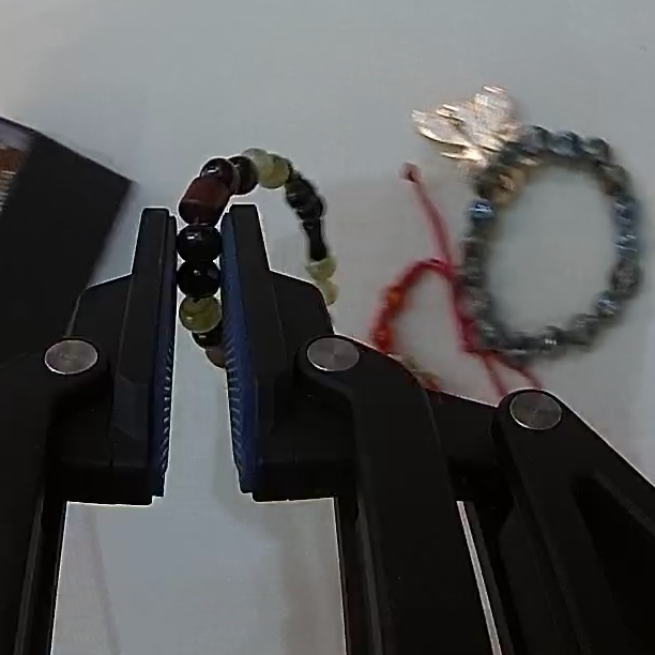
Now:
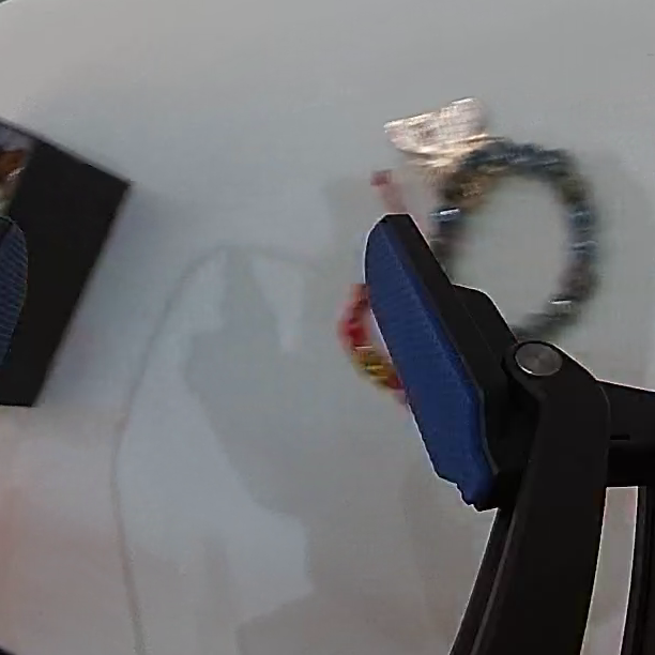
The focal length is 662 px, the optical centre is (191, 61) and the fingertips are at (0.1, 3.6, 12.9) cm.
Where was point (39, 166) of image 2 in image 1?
[34, 165]
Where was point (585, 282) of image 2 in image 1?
[629, 280]
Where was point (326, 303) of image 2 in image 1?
[351, 308]
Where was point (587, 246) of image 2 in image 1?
[631, 241]
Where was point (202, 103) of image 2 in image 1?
[208, 97]
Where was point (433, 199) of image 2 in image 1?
[467, 194]
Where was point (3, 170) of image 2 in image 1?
out of view
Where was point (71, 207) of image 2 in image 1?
[69, 207]
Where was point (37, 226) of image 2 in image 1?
[31, 227]
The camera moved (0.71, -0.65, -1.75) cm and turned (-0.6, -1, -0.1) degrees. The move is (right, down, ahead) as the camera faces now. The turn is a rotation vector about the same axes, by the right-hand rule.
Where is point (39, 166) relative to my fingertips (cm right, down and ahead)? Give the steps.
In image 1: (34, 165)
Lens distortion: small
With the camera's turn undone = (34, 165) rotated by (0.6, 1, 0.1) degrees = (46, 157)
Parallax in y = 157 - 166 = -9 px, too small to triangulate
Depth ~ 24.6 cm
Right of the camera ~ -5.8 cm
Down from the camera ~ 4.0 cm
Offset = (right, down, depth) - fingertips = (-5.8, 4.0, 24.6) - (0.1, 3.6, 12.9) = (-5.9, 0.4, 11.7) cm
Between the fingers? no
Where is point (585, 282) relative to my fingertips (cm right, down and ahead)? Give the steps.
In image 1: (629, 280)
Lens distortion: too large to triangulate
Depth ~ 16.5 cm
Right of the camera ~ 11.8 cm
Down from the camera ~ 6.7 cm
Offset = (right, down, depth) - fingertips = (11.8, 6.7, 16.5) - (0.1, 3.6, 12.9) = (11.7, 3.1, 3.6) cm
Between the fingers? no
